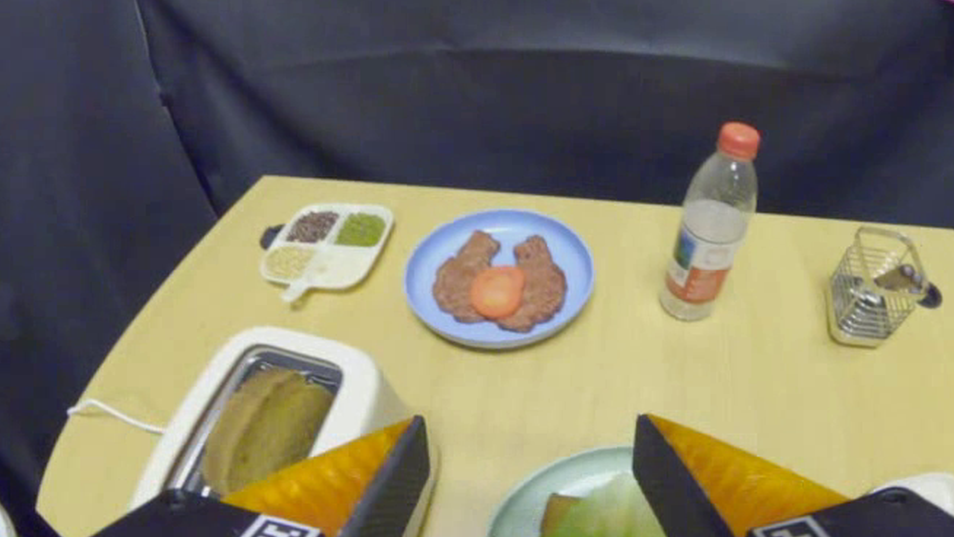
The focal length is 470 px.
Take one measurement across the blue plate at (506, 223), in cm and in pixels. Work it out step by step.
Physical size ≈ 20.4 cm
Edge pixels: (406, 279), (592, 279)
Size in pixels = 592 − 406 = 186 px
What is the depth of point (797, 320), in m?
0.45
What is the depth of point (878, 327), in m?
0.39
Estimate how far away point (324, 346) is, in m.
0.25
